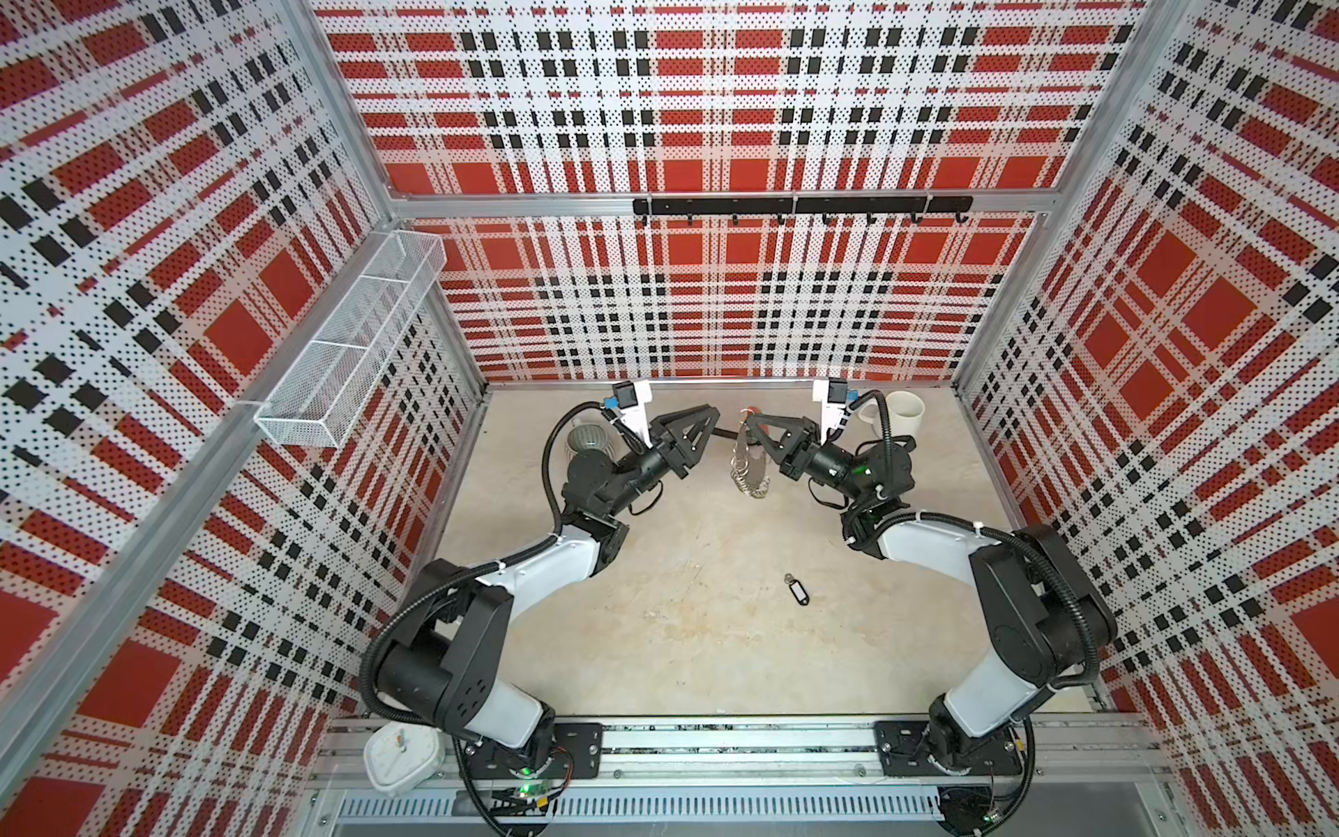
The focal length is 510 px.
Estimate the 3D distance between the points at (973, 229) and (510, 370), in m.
1.064
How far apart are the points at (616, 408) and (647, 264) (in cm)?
48.3
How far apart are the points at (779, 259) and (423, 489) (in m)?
0.871
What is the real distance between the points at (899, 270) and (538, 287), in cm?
76.0
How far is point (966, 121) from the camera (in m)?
0.838
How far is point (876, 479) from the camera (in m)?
0.649
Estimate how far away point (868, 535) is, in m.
0.696
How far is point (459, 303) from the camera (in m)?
1.109
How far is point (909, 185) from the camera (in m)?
0.919
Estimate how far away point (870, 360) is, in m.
1.263
